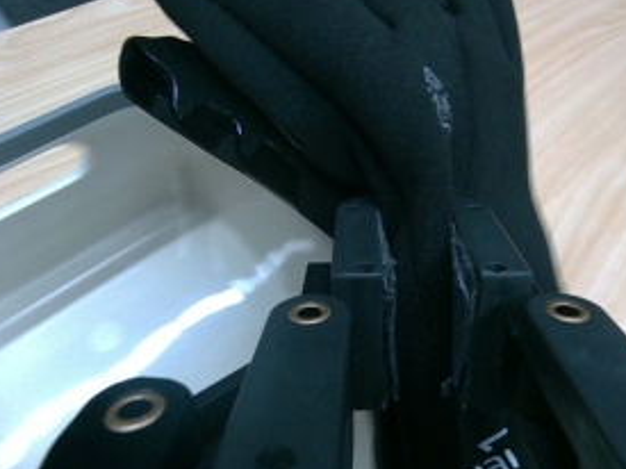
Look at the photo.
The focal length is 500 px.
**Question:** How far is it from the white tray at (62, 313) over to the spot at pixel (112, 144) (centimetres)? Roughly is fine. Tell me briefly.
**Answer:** About 9 cm, straight-line.

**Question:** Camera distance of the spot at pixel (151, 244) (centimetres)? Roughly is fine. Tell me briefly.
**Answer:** 29 cm.

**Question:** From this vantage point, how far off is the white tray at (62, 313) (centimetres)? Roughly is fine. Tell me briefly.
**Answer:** It's roughly 27 cm from the lens.

